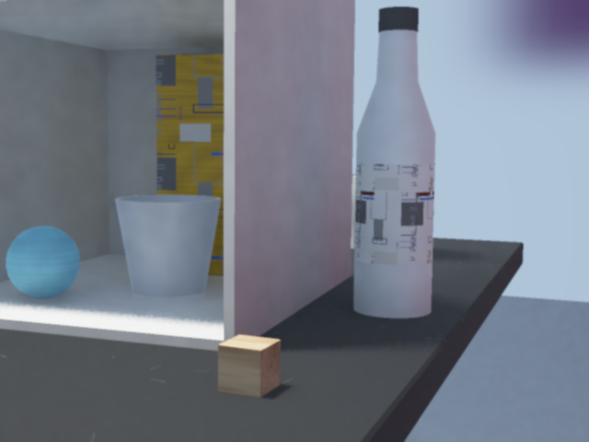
Which sits further from the lens, the bottle at (395, 180) or the block at (248, 366)?
[1] the bottle
[2] the block
Answer: [1] the bottle
I want the one farther from the camera, the cup at (167, 242) or pixel (346, 154).
[1] pixel (346, 154)
[2] the cup at (167, 242)
Answer: [1] pixel (346, 154)
Which is the more distant of the ball at (42, 261) and pixel (69, 370)?
[1] pixel (69, 370)
[2] the ball at (42, 261)
Answer: [2] the ball at (42, 261)
